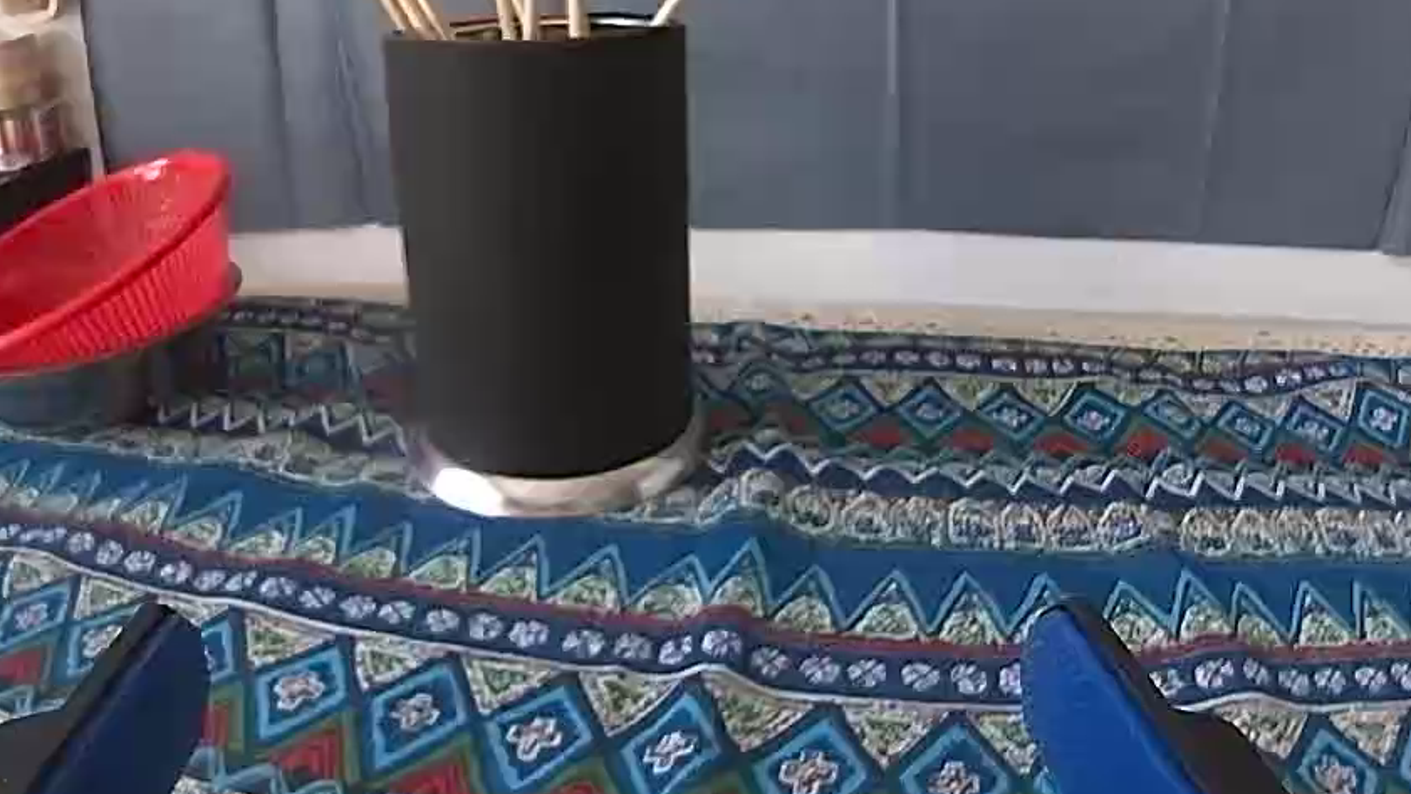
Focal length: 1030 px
1. The black cylindrical holder at 534,158 — how wide is it in reality?
Approximately 99 millimetres.
2. What's the camera's distance to the black cylindrical holder at 534,158?
Approximately 324 millimetres.
3. How far is the red basket at 123,279 from where the picture was taken?
Approximately 389 millimetres.
